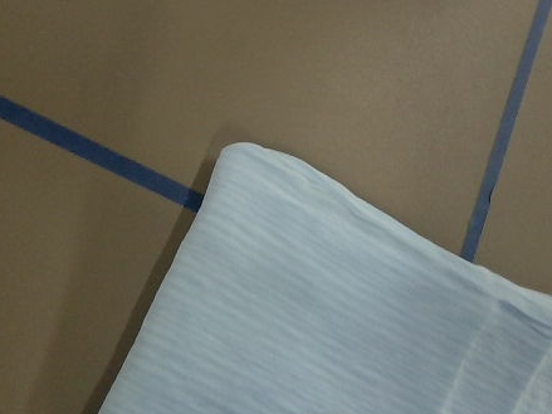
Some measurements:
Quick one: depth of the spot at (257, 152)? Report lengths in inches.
12.1 inches
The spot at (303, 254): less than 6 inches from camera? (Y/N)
N
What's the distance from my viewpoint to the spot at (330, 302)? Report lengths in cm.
32.1 centimetres
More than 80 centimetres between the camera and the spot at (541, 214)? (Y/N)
N
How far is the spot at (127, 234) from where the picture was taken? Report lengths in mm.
290 millimetres
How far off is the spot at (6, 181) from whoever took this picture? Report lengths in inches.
10.8 inches
